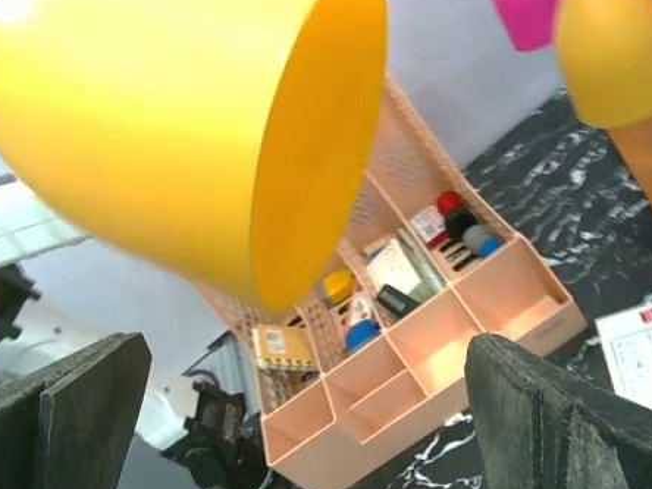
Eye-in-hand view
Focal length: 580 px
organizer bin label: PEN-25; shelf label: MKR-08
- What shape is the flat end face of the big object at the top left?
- a long oval
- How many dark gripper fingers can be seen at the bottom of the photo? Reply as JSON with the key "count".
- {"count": 2}
- Say the depth of the spot @ (178, 102). No need to be exact.
- around 0.11 meters
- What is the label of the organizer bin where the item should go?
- PEN-25
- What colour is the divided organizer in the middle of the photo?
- The organizer is a peachy pink colour.
